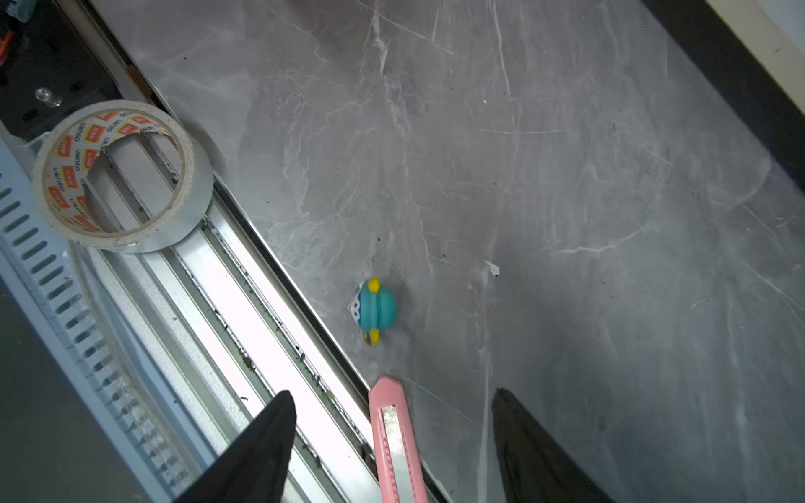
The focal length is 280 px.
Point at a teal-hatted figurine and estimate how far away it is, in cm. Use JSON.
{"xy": [375, 311], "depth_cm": 16.2}
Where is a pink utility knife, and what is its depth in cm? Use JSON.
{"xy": [393, 439], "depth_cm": 19.0}
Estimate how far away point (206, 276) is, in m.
0.201
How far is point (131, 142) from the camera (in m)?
0.208
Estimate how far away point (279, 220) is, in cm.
20.8
